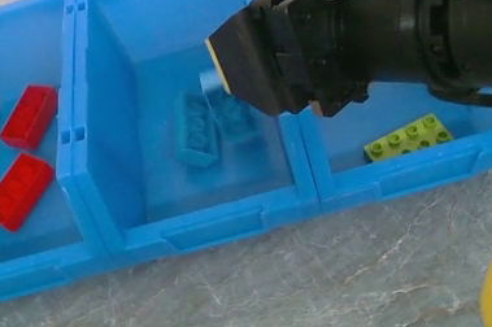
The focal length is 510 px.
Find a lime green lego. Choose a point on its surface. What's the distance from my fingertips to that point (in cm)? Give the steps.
Where the fingertips would meet: pixel (228, 278), depth ≈ 9.4 cm
Lime green lego: pixel (408, 138), depth ≈ 40.4 cm
Ahead = object depth − fingertip depth = 40.4 − 9.4 = 31.0 cm
Right of the fingertips ≈ 14.6 cm
Down from the fingertips ≈ 0.4 cm
Distance = √(ahead² + right² + down²) = √(31.0² + 14.6² + 0.4²) = 34.3 cm
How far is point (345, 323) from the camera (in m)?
0.348
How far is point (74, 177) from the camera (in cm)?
33.8
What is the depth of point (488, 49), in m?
0.184
